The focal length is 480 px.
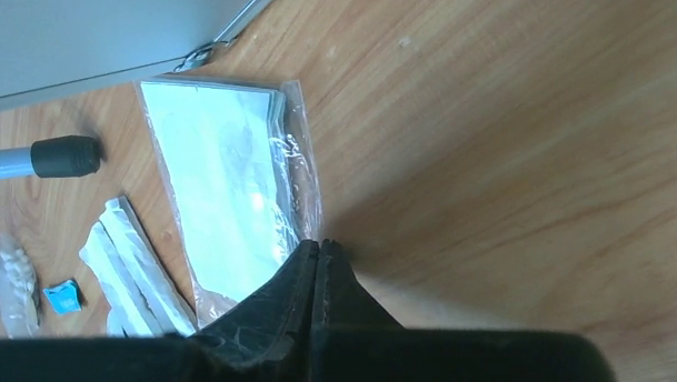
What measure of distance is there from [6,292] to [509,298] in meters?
0.420

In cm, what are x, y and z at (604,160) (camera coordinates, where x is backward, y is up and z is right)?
(-9.2, 0.6, 5.1)

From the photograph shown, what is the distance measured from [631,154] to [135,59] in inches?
4.39

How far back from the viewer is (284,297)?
0.096 metres

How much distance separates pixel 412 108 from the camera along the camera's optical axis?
114mm

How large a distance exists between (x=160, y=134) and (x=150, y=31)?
7.7 cm

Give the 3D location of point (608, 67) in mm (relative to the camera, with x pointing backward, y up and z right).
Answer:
(-86, 22, 49)

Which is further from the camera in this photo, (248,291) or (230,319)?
(248,291)

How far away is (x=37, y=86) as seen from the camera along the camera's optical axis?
4.03 inches

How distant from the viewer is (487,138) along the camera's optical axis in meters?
0.105

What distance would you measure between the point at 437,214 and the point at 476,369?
0.090m

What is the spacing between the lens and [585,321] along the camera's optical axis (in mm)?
107

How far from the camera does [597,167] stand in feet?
0.305

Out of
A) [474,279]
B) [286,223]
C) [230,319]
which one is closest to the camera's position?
[230,319]

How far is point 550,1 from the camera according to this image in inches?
3.44

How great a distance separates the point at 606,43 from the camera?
84 mm

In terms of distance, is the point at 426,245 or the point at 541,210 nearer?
the point at 541,210

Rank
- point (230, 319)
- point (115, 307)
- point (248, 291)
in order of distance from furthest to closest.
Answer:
point (115, 307) → point (248, 291) → point (230, 319)

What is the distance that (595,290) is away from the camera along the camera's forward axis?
103mm

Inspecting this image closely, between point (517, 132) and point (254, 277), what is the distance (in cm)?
11.3

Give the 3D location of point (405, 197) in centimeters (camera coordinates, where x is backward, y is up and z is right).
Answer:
(-12.5, -0.2, 1.7)

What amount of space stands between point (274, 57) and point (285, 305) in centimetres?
7.5

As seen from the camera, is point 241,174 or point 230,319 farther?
point 241,174
